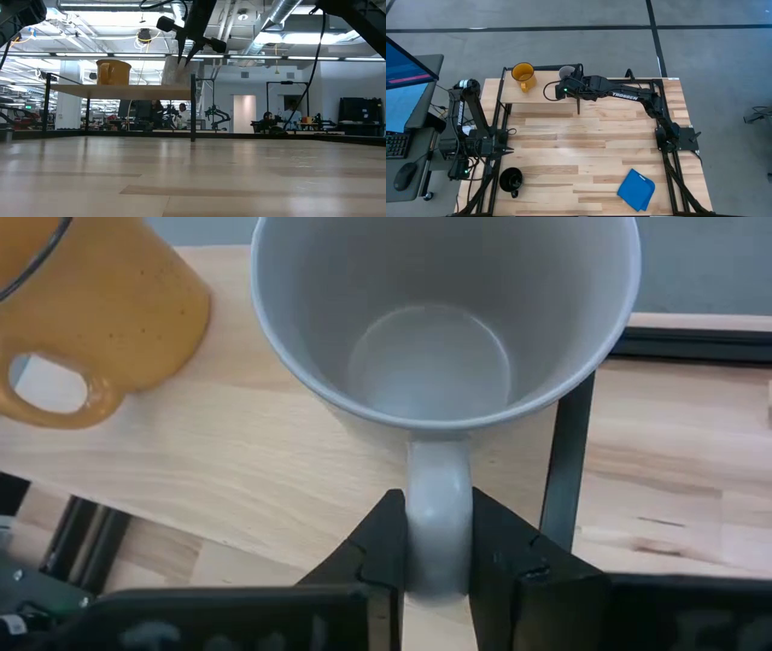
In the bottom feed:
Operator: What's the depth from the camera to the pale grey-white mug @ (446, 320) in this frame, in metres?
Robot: 0.180 m
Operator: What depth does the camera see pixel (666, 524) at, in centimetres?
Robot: 27.4 cm
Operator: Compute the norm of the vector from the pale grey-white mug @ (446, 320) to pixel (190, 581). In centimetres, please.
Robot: 34.9 cm
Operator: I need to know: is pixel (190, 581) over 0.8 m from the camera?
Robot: No
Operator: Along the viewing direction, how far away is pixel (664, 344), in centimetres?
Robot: 30.0 cm
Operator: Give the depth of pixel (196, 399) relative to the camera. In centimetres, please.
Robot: 24.1 cm
